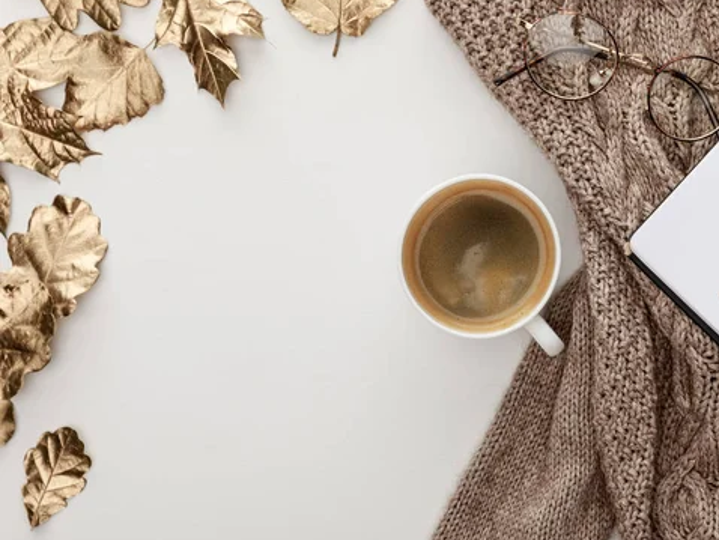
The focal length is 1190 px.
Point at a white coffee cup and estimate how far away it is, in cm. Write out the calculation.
Pixel: (534, 294)
Edge pixels: (429, 191), (563, 349)
Apparent size = sqrt((563 - 429)**2 + (349 - 191)**2) = 207 px
True size ~ 12.2 cm
Distance from the camera = focal length * true size / apparent size = 1190 * 12.2 / 207 = 70.1 cm
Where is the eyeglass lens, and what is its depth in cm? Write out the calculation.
Pixel: (570, 56)
Edge pixels: (528, 36), (612, 74)
Apparent size = sqrt((612 - 528)**2 + (74 - 36)**2) = 92 px
True size ~ 5.4 cm
Distance from the camera = focal length * true size / apparent size = 1190 * 5.4 / 92 = 69.8 cm
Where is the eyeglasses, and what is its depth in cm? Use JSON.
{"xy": [597, 60], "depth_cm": 70.4}
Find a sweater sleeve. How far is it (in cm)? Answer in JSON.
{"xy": [533, 473], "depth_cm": 74.8}
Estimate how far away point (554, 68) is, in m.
0.705
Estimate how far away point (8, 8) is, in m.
0.737
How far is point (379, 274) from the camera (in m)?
0.743
